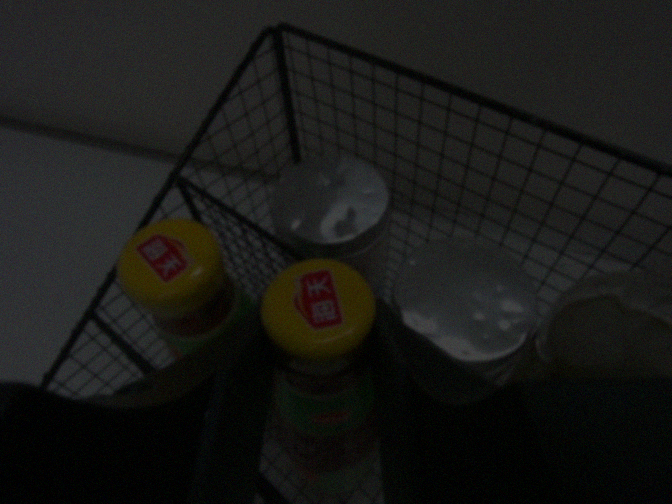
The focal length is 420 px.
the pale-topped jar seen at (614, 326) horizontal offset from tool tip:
right: 0.090 metres
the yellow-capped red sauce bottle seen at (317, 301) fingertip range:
0.033 metres
